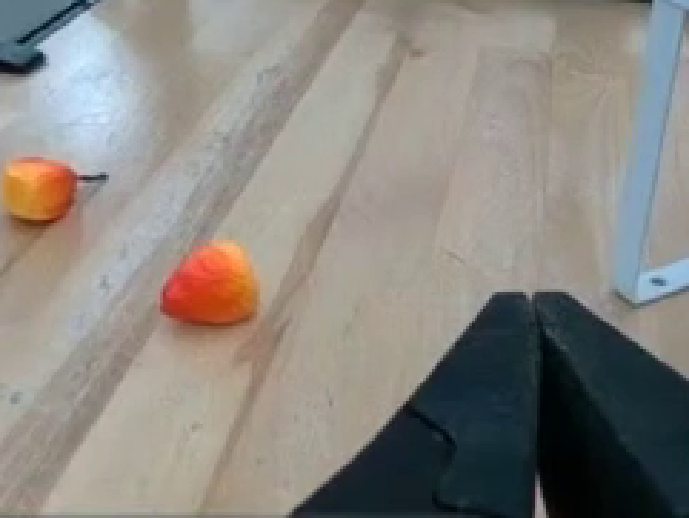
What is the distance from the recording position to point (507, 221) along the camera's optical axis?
0.418 m

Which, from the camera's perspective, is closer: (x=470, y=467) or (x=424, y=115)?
(x=470, y=467)

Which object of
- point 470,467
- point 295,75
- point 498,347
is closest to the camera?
point 470,467

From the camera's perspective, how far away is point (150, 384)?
1.080 ft

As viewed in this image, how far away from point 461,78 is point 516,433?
1.660 ft

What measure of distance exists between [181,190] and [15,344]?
122mm

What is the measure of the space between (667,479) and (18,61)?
564mm

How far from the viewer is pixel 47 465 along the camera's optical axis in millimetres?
300

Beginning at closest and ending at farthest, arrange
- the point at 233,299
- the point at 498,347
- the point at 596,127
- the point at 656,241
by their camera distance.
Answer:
the point at 498,347, the point at 233,299, the point at 656,241, the point at 596,127

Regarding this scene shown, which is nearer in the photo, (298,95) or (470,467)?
(470,467)

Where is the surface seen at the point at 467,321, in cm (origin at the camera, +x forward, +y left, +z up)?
(35.7, -4.8, -2.4)

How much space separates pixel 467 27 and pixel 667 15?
353 millimetres

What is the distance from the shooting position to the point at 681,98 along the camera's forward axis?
533 mm

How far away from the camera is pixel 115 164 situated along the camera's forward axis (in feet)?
1.525

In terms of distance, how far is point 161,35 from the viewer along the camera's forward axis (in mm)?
617

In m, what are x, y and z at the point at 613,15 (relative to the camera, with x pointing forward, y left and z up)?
(0.658, -0.200, 0.180)

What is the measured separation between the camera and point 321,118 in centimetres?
51.0

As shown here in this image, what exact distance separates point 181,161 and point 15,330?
13.9 centimetres

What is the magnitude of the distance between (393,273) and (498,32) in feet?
1.003

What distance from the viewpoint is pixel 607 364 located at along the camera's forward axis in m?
0.083

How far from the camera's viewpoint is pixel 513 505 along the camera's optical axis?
0.060m

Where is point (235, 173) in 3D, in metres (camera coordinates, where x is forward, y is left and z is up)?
(0.459, 0.052, 0.043)
